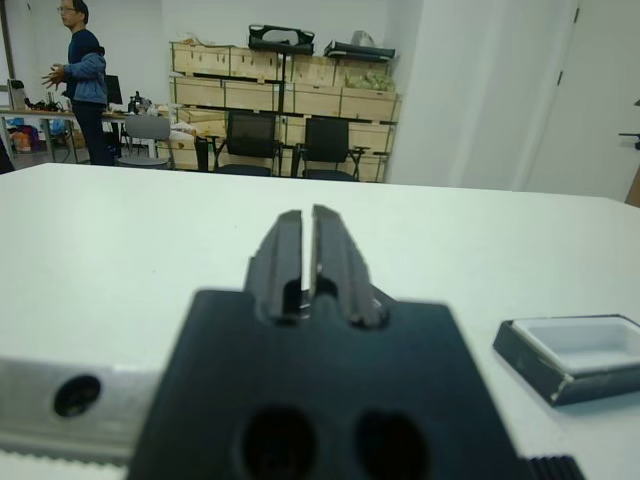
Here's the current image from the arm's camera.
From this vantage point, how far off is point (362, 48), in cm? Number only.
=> 291.4
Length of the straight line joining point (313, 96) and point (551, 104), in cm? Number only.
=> 217.1
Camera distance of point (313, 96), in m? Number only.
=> 3.001
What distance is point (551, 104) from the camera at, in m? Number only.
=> 2.599
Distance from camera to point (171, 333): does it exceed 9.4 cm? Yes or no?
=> Yes.
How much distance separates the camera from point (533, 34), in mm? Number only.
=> 2426
